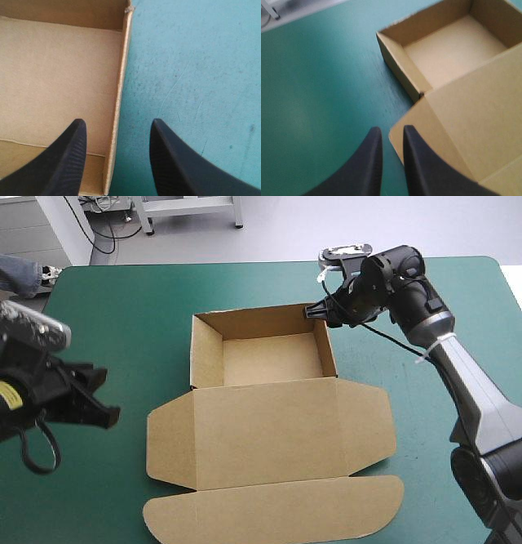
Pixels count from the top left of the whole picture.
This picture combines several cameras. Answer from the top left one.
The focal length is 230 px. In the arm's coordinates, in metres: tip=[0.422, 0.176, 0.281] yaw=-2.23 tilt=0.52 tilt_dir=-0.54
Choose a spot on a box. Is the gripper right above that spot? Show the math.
Box: at (37, 68)
Spot straight below the gripper: (123, 120)
Offset right in the picture: about -0.124 m
Offset up in the picture: about 0.072 m
Picture right, in the arm's axes = (cos(yaw), sin(yaw)) = (cos(-2.23), sin(-2.23)) = (-0.612, -0.790)
Picture up, in the arm's axes = (-sin(yaw), cos(yaw)) = (0.790, -0.612)
Move = offset right * picture right + offset up * picture up = -0.124 * (-0.612, -0.790) + 0.072 * (0.790, -0.612) = (0.133, 0.054) m
Goal = tip + move = (0.422, 0.176) + (0.133, 0.054) = (0.555, 0.230) m
Length of the move = sqrt(0.133^2 + 0.054^2) = 0.144 m
Lined up (within 0.02 m)? 0.144 >= 0.02, so no
